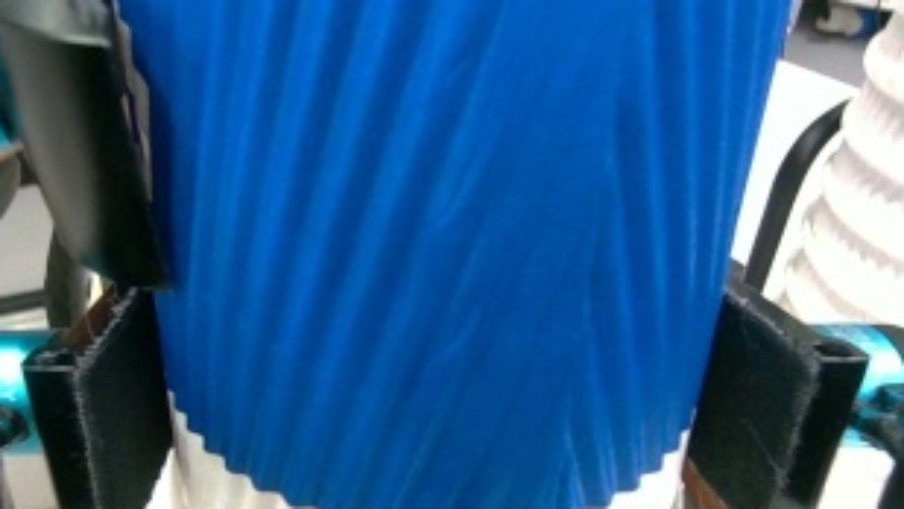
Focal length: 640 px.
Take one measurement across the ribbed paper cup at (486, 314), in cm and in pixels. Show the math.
Actual size ≈ 6.8 cm
Endpoints: (162, 314), (715, 314)
Size in the image = 715 - 162 = 553 px
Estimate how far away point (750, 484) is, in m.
0.084
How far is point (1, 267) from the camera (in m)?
1.572
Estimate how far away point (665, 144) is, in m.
0.061
